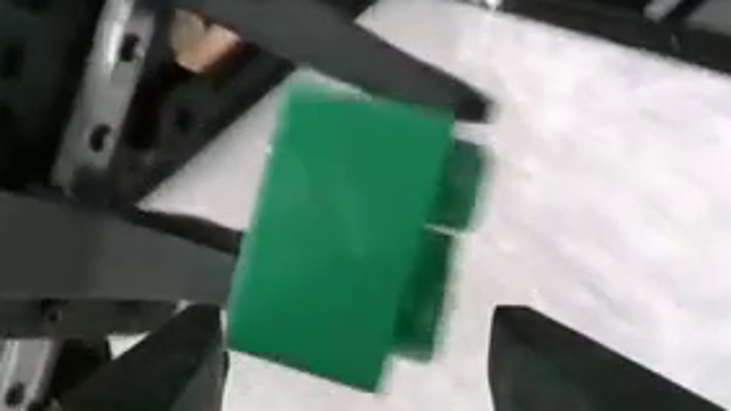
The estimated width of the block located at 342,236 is 0.9 in.
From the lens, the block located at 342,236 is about 3.9 in away.
